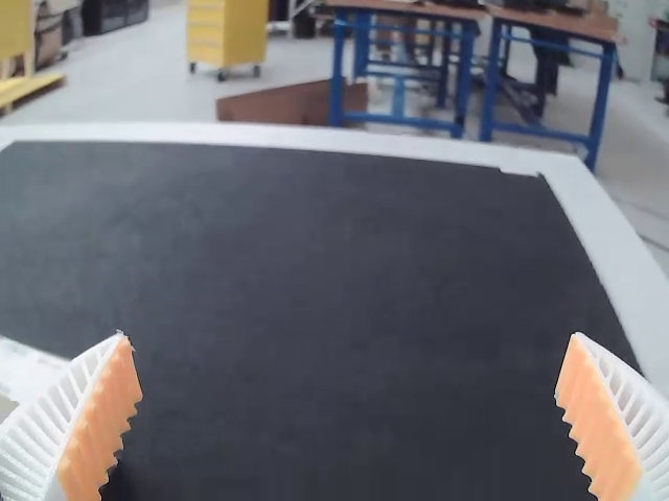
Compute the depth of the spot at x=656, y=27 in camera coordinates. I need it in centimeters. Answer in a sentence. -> Along the camera's viewing axis, the spot at x=656, y=27 is 647.7 cm out.
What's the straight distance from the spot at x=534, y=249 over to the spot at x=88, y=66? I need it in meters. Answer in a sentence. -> Going straight from the spot at x=534, y=249 to the spot at x=88, y=66 covers 6.393 m.
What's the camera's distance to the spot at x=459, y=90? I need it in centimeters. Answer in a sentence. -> The camera sees the spot at x=459, y=90 at a depth of 317.7 cm.
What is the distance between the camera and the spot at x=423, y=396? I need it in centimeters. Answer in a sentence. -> Looking through the camera, the spot at x=423, y=396 is about 44.1 cm away.
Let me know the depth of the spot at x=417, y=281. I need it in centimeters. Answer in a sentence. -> In camera coordinates, the spot at x=417, y=281 has a depth of 59.5 cm.
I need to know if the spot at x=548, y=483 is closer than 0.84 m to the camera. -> Yes
